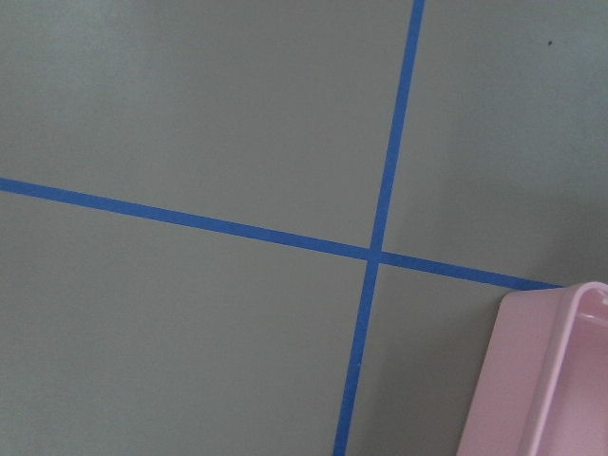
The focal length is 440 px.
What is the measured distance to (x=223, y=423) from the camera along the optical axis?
342 mm

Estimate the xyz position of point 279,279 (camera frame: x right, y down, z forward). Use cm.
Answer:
(-2.0, 3.9, 35.4)

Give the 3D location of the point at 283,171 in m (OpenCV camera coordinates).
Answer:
(-0.017, -0.048, 0.362)

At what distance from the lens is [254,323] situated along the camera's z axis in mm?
350

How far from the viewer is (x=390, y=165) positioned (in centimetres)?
36.8

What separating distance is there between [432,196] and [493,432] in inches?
7.23

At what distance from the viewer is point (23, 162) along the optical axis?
13.75 inches

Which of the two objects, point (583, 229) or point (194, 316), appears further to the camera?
point (583, 229)

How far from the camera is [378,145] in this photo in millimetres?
368

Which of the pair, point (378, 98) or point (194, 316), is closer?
point (194, 316)

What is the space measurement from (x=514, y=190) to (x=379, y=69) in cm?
15.3

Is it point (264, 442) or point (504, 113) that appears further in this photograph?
point (504, 113)

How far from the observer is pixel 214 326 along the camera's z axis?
34.8 cm

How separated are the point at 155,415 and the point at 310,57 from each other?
313 millimetres

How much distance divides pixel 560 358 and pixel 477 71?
24.1cm

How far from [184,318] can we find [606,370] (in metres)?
0.34

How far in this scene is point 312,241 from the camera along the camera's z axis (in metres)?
0.36

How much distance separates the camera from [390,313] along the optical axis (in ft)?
1.17

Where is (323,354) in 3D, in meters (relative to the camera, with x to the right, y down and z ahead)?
(0.015, 0.099, 0.351)

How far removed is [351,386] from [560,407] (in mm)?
170

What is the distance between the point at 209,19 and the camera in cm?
36.9
